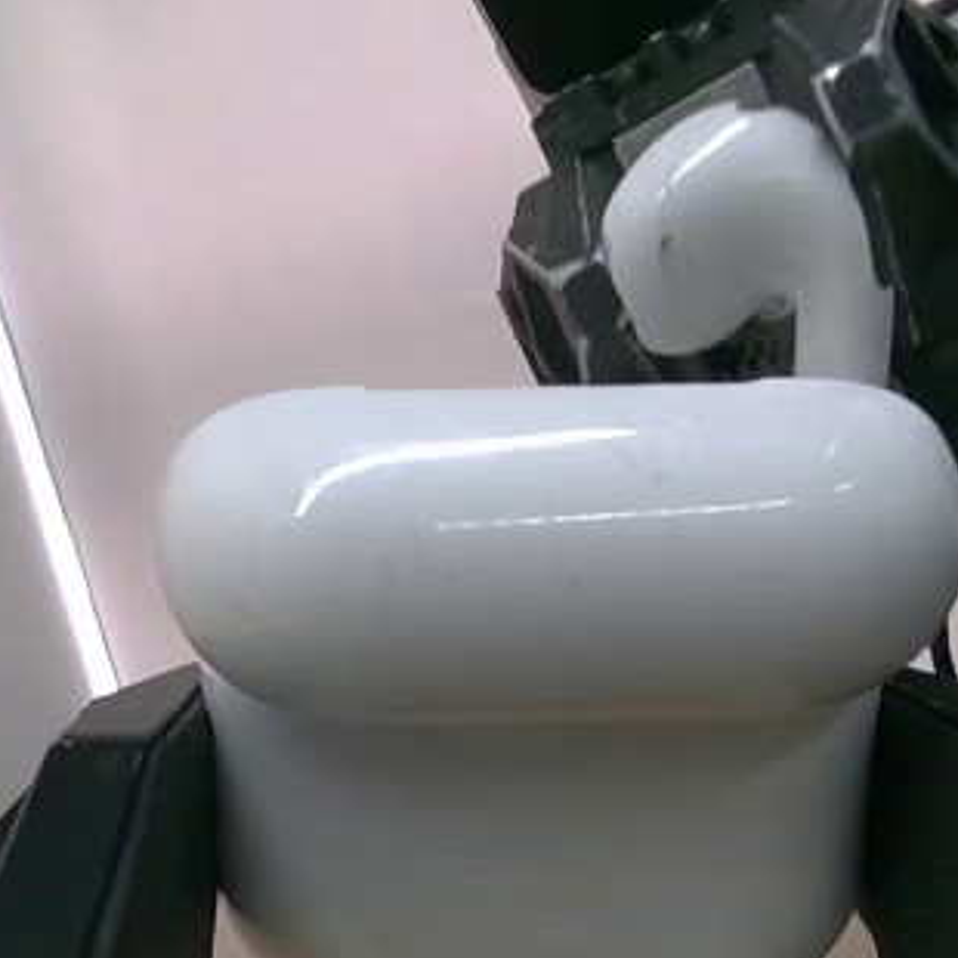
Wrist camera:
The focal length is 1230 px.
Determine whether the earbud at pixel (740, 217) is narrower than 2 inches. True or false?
True

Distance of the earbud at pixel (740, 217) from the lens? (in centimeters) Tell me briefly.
The camera sees the earbud at pixel (740, 217) at a depth of 12.0 centimeters.

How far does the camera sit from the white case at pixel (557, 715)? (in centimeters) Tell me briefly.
The distance from the camera to the white case at pixel (557, 715) is 7.9 centimeters.

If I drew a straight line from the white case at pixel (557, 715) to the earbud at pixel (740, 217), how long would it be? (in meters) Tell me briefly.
The white case at pixel (557, 715) and the earbud at pixel (740, 217) are 0.066 meters apart.

